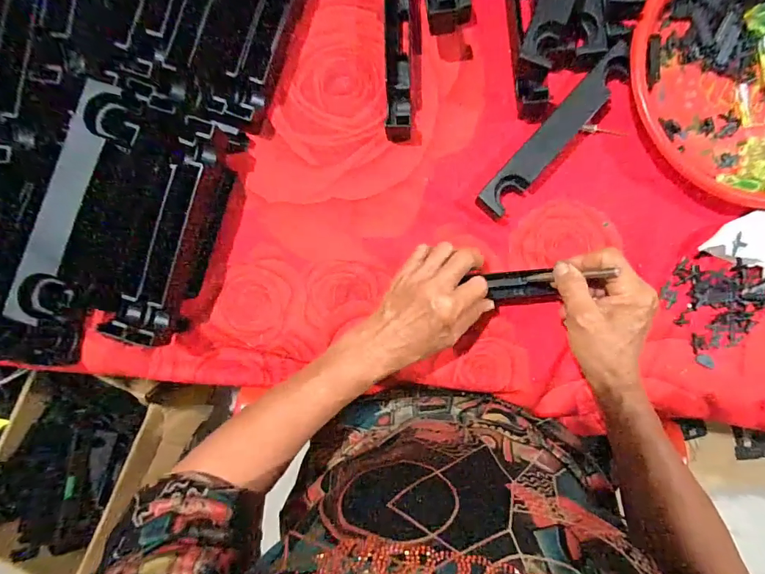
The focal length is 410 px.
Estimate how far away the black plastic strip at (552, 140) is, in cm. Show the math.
Edges: (627, 56), (484, 212)
Real size ≈ 19.7 cm
Apparent size = sqrt((627 - 484)^2 + (212 - 56)^2) = 212 px
Distance = focal length * real size / apparent size = 410 * 19.7 / 212 = 38.1 cm
